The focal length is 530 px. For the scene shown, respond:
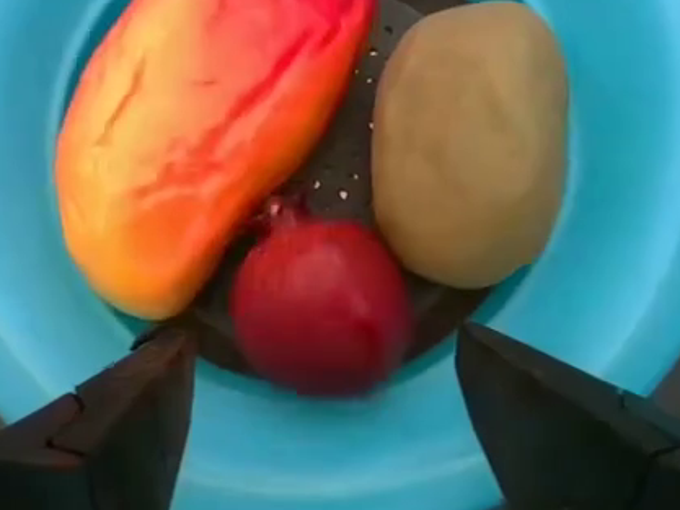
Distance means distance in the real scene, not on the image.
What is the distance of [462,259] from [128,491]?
9.0 centimetres

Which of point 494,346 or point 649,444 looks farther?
point 494,346

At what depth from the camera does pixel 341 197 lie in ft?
0.49

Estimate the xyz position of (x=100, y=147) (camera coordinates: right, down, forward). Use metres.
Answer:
(-0.056, -0.025, 0.118)

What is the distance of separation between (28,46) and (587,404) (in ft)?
0.48

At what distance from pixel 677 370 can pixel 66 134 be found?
0.467 ft

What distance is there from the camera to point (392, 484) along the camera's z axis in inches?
4.52

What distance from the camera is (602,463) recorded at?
0.229ft

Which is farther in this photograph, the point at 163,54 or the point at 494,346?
the point at 163,54

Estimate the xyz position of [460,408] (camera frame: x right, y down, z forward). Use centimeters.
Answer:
(2.8, 3.6, 13.0)

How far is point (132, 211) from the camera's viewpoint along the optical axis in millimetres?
119

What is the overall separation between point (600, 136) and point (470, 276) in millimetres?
46

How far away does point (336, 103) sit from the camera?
134 mm

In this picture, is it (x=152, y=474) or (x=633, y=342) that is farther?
(x=633, y=342)

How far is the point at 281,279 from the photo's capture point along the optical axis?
116 millimetres

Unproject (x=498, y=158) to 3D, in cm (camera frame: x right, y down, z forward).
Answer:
(3.5, -2.2, 12.3)

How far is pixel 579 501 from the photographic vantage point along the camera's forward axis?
0.07 meters

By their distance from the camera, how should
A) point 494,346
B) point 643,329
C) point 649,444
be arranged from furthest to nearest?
point 643,329
point 494,346
point 649,444

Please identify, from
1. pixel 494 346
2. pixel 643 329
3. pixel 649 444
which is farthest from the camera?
pixel 643 329

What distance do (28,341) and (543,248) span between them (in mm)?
128

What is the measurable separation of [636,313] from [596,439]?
0.193 feet

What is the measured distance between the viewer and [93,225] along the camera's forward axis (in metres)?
0.12

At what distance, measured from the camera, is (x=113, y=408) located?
67 mm
